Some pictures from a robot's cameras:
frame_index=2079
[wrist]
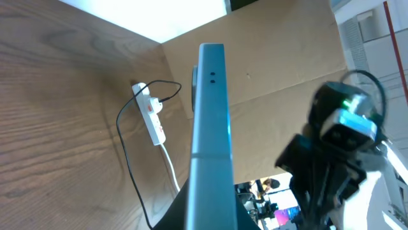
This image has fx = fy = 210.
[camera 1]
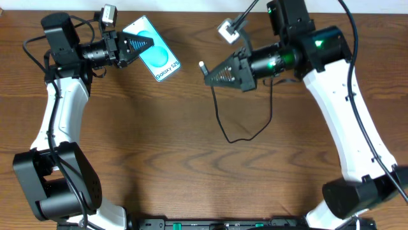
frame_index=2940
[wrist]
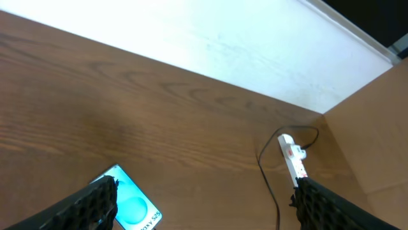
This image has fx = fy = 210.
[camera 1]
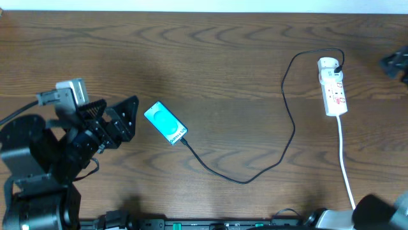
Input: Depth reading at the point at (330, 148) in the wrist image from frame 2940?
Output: 94.1 cm
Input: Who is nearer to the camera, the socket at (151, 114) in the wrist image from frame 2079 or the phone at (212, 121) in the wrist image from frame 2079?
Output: the phone
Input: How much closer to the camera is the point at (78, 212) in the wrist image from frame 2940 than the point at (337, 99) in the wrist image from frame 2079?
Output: 22.8 cm
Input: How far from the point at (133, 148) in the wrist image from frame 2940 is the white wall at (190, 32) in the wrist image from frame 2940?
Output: 36.8 cm
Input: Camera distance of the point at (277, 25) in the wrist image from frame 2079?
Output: 92.1 cm
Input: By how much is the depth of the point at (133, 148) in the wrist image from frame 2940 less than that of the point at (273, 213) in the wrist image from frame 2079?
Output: 209.8 cm
